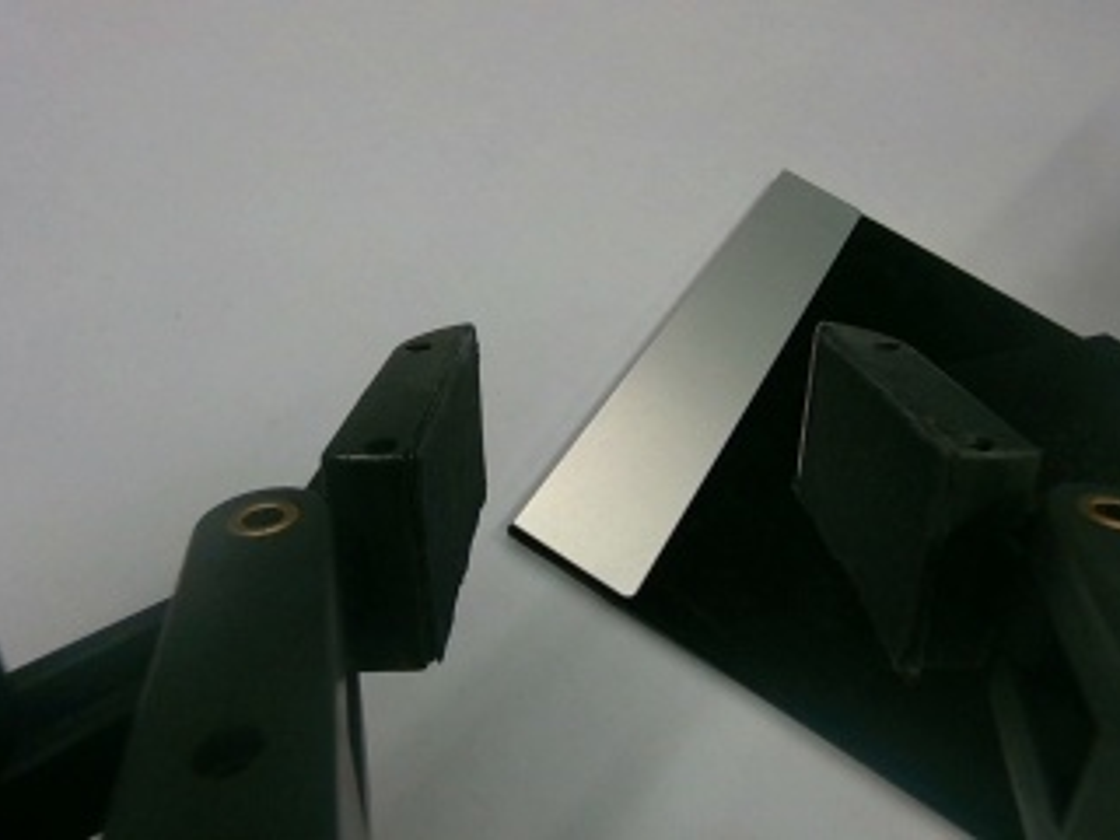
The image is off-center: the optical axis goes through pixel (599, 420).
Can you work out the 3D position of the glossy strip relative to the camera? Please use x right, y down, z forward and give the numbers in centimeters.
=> (2.5, -0.6, 19.1)
